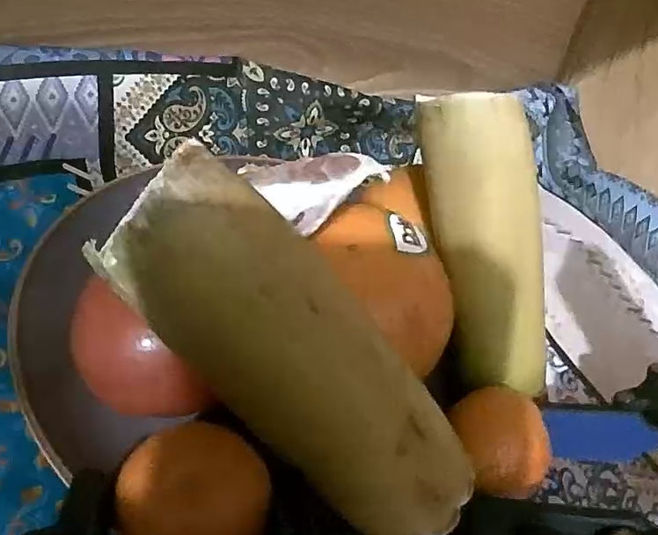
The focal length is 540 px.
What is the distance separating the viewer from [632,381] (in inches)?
10.08

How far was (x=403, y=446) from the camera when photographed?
11.2 cm

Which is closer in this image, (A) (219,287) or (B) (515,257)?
(A) (219,287)

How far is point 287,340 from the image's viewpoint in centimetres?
10.3

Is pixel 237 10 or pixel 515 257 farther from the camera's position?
pixel 237 10

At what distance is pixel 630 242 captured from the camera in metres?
0.401

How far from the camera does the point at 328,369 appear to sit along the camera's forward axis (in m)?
0.106

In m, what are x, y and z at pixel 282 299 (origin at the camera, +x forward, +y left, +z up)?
(0.103, 0.009, -0.006)

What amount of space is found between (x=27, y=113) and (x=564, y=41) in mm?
423

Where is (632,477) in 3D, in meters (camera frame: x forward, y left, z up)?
(0.203, -0.143, -0.084)

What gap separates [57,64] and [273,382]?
7.38 inches

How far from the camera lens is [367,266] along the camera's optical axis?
0.484 feet

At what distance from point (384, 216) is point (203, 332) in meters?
0.079

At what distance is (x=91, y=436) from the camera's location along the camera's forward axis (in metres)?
0.129

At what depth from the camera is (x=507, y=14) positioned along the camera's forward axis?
364 millimetres

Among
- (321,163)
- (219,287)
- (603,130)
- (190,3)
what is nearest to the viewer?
(219,287)

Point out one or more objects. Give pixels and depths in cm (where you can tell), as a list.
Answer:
- white plate [58,326]
- mandarin [193,499]: 9.4 cm
- red apple [134,358]: 12.4 cm

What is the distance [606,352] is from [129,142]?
0.267 metres
